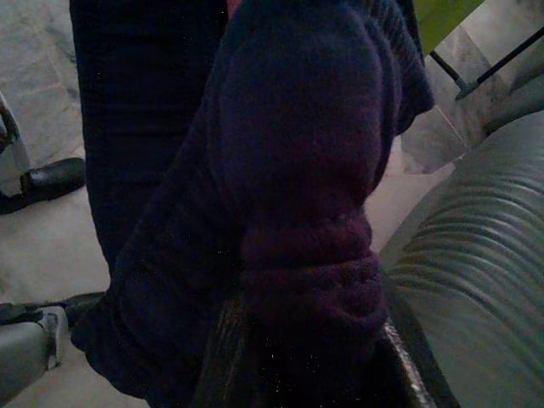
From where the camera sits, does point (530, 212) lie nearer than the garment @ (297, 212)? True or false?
false
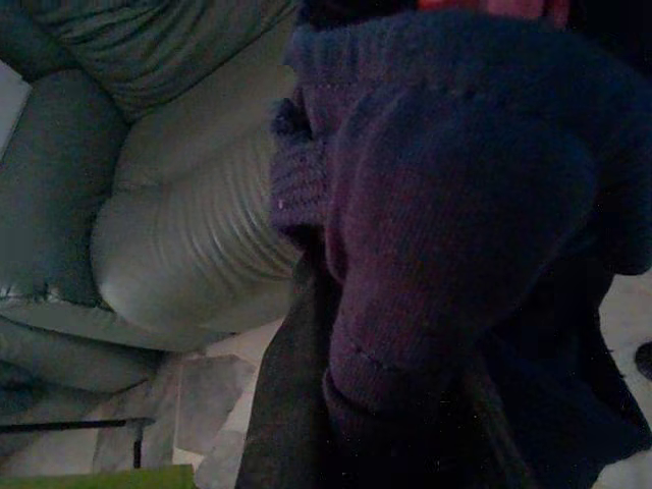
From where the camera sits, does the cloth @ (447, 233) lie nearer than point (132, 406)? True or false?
true
